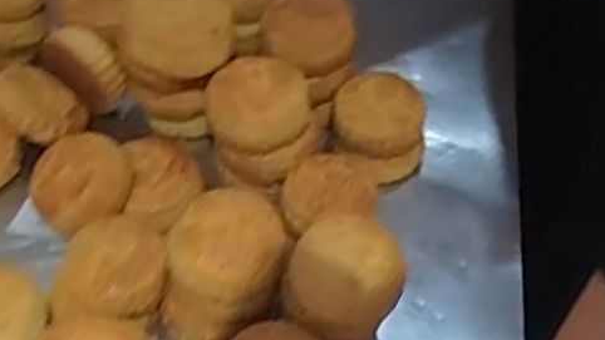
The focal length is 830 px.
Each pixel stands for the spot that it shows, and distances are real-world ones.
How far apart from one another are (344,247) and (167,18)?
0.711ft

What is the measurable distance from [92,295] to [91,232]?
0.04 meters

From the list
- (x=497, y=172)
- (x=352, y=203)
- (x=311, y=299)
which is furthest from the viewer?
(x=497, y=172)

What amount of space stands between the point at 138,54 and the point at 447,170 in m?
0.25

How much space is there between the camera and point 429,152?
65.8 cm

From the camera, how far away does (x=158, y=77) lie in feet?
1.98

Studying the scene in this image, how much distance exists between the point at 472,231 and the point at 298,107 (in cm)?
16.1

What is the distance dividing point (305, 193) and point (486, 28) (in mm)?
281

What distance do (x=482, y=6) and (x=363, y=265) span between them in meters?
0.36

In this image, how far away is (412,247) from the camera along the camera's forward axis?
2.037 ft

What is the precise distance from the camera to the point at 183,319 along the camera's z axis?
55.2 cm

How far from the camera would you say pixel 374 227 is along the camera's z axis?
51.4 centimetres

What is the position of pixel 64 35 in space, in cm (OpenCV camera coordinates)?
(-17.5, -9.9, 62.6)

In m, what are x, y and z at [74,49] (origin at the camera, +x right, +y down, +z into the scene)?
(-0.168, -0.089, 0.626)

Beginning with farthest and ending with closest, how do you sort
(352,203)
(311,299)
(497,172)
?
(497,172), (352,203), (311,299)

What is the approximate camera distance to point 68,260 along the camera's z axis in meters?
0.55

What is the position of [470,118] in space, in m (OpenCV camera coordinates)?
(0.138, -0.042, 0.676)

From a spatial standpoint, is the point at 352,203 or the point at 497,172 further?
the point at 497,172

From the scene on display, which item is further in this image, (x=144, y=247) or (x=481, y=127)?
(x=481, y=127)

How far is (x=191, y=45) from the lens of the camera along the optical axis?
0.58 metres

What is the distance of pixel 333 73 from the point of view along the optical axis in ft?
2.10

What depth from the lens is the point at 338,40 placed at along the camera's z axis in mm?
609

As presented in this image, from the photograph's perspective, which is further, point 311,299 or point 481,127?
point 481,127
